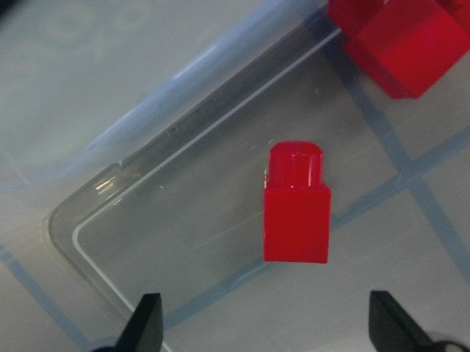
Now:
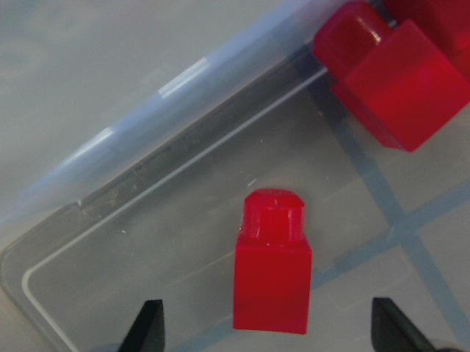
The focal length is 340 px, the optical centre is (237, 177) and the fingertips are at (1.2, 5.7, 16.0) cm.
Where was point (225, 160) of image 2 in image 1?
[249, 119]
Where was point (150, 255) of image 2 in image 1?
[186, 207]
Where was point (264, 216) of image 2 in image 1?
[287, 163]
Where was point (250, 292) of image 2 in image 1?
[279, 228]
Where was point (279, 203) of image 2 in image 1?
[300, 151]
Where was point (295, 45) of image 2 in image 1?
[310, 9]
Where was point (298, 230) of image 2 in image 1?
[317, 175]
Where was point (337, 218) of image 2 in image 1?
[351, 167]
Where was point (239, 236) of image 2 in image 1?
[267, 182]
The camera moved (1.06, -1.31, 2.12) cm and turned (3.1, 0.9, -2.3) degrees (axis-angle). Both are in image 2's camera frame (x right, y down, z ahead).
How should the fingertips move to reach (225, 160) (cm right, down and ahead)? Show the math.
In image 1: (249, 119)
Lens distortion: small
With the camera's turn undone = (249, 119) rotated by (-3.1, -0.9, 2.3) degrees = (246, 138)
Disparity in y = 138 - 160 = -22 px
Pixels from centre = 138 - 177 = -39 px
Depth = (focal length * move down - pixels from centre * move ahead) / disparity = (340 * (-1.31) - (-39) * 2.12) / (-22) = (-445.4 - (-82.68)) / (-22) = -362.72 / (-22) = 16.5 cm
Right of the camera = (x - centre x) * depth / focal length = (225 - 237) * 16.5 / 340 = -0.6 cm
Down from the camera = (y - centre y) * depth / focal length = (160 - 177) * 16.5 / 340 = -0.8 cm
From the fingertips = (right, down, depth) - fingertips = (-0.6, -0.8, 16.5) - (1.2, 5.7, 16.0) = (-1.8, -6.5, 0.5) cm
Between the fingers? no
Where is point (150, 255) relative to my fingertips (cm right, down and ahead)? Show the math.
In image 1: (186, 207)
Lens distortion: small
With the camera's turn undone = (186, 207) rotated by (-3.1, -0.9, 2.3) degrees = (179, 224)
Disparity in y = 224 - 255 = -31 px
Pixels from centre = 224 - 177 = 47 px
Depth = (focal length * move down - pixels from centre * move ahead) / disparity = (340 * (-1.31) - 47 * 2.12) / (-31) = (-445.4 - 99.64) / (-31) = -545.04 / (-31) = 17.6 cm
Right of the camera = (x - centre x) * depth / focal length = (150 - 237) * 17.6 / 340 = -4.5 cm
Down from the camera = (y - centre y) * depth / focal length = (255 - 177) * 17.6 / 340 = 4.0 cm
From the fingertips = (right, down, depth) - fingertips = (-4.5, 4.0, 17.6) - (1.2, 5.7, 16.0) = (-5.7, -1.7, 1.6) cm
Between the fingers? no
